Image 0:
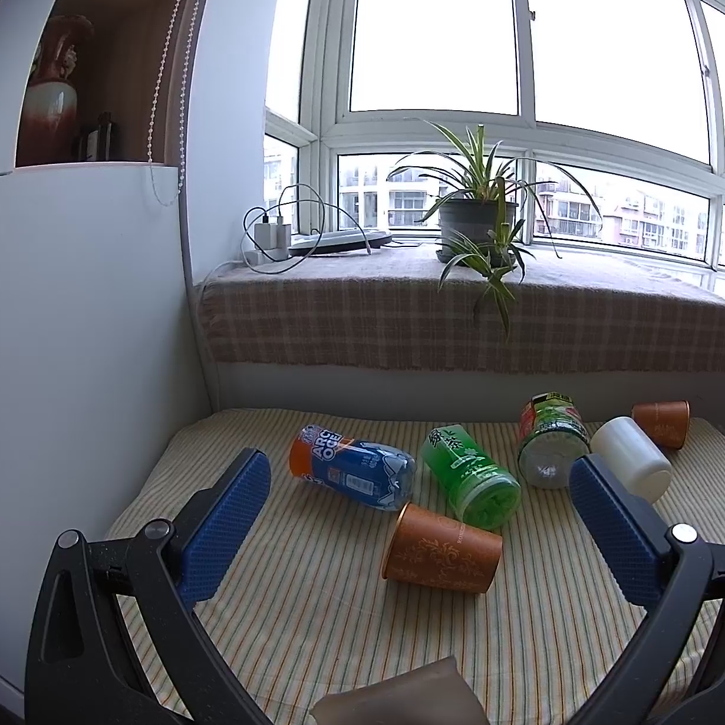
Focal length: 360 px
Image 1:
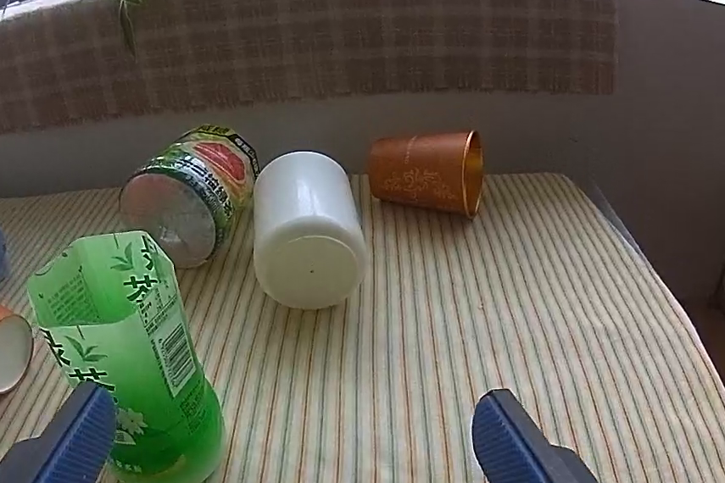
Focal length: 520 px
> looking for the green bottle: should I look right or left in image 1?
Left
